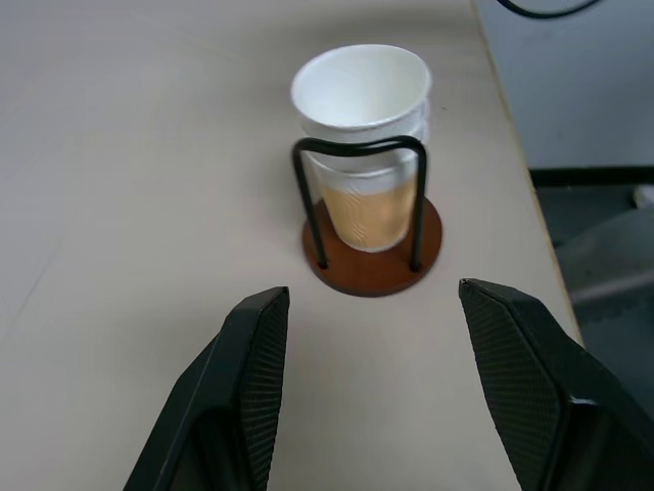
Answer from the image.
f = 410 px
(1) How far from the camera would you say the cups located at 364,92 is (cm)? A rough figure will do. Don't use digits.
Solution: Twenty-three centimetres.
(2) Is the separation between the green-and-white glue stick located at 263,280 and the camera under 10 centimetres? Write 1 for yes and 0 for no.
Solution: Can't see any green-and-white glue stick.
